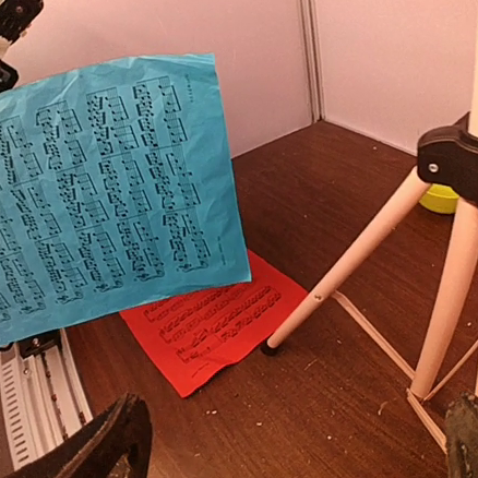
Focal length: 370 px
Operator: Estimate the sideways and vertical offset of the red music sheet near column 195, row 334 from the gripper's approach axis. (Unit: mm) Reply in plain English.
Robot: Aligning the claw with the red music sheet near column 195, row 334 in the tool frame takes 120 millimetres left and 218 millimetres down.
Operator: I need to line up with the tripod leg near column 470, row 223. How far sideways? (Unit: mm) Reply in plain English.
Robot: Taken left-right from the claw, the tripod leg near column 470, row 223 is located 95 millimetres right.
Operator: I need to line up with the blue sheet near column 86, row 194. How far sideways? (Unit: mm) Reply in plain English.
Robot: Taken left-right from the claw, the blue sheet near column 86, row 194 is located 158 millimetres left.
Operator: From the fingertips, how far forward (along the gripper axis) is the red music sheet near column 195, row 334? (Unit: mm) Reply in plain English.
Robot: The red music sheet near column 195, row 334 lies ahead of the gripper tips, along the gripper axis, by 279 millimetres.
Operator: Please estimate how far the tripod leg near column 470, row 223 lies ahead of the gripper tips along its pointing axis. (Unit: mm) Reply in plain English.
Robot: The axial distance from the jaws to the tripod leg near column 470, row 223 is 105 millimetres.
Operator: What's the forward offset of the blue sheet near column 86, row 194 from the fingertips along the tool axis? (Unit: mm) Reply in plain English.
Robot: Along where the gripper points, the separation between its tips and the blue sheet near column 86, row 194 is 178 millimetres.
